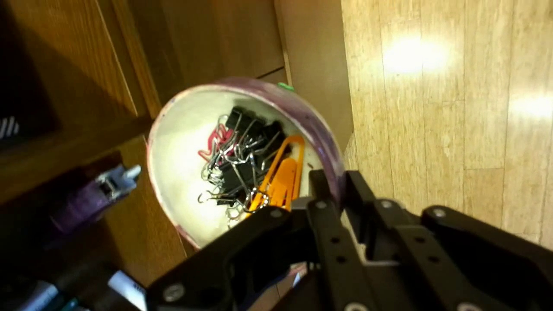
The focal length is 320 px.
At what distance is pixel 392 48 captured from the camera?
116.5 centimetres

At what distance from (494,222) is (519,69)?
0.617 meters

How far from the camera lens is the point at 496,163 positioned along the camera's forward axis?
3.959 ft

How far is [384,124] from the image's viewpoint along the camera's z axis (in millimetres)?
1283

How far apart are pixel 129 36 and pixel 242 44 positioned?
19.3 centimetres

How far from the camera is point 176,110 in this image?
0.173m

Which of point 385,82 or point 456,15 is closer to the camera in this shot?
point 456,15

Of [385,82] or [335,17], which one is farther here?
[385,82]

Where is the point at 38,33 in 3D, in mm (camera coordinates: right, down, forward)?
(-206, -107, 272)

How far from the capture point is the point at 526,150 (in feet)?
3.797

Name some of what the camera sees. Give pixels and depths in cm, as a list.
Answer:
- orange clip (283, 177): 17.3 cm

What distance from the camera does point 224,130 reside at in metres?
0.188

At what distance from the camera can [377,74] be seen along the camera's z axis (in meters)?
1.216

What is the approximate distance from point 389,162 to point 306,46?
795 millimetres

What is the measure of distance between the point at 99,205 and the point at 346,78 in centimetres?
107.2

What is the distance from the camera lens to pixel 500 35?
3.436ft

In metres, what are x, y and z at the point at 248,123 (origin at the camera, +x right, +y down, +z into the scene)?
(-0.017, -0.019, 0.180)

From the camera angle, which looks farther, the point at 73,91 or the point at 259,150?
the point at 73,91
